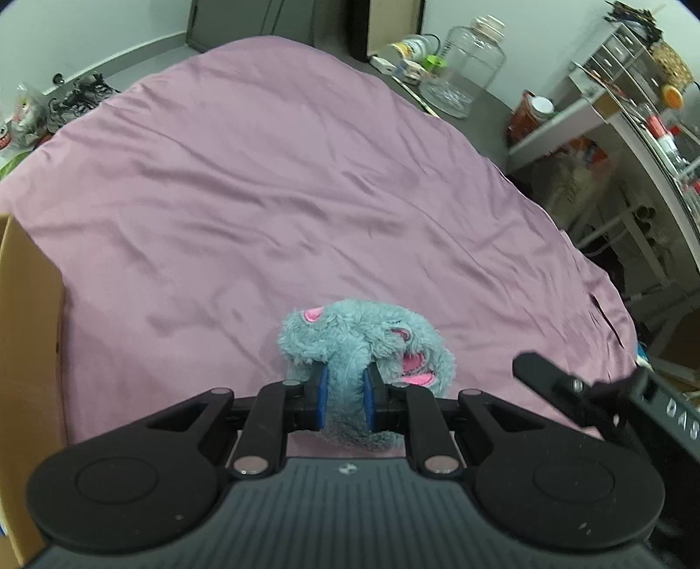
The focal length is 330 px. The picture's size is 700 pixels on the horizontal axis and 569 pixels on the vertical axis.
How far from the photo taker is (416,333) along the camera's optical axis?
152mm

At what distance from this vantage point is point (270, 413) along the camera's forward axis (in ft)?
0.268

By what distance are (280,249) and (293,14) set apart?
3.491ft

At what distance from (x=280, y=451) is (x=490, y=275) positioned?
0.306 meters

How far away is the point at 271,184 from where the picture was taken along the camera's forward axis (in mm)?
274

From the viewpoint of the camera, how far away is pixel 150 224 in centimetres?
22.1

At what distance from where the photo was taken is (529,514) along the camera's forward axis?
0.041 m

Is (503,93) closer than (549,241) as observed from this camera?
No

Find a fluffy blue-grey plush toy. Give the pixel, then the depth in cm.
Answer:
(363,337), 14.7 cm

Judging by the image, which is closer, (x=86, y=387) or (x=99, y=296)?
(x=86, y=387)

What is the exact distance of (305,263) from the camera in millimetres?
256

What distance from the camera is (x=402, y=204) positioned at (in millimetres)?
316

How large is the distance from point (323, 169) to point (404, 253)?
11.5 centimetres

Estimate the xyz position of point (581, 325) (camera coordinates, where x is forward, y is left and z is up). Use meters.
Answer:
(0.359, -0.321, -0.047)

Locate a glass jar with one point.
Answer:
(468, 66)

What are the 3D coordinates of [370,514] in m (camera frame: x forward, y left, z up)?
(0.046, -0.004, -0.038)

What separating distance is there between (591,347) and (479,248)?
228 mm

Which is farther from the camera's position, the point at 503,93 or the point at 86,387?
the point at 503,93

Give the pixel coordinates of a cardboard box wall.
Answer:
(26, 350)

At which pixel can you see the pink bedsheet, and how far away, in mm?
(263, 184), 272 mm

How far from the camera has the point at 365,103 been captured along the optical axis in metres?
0.376
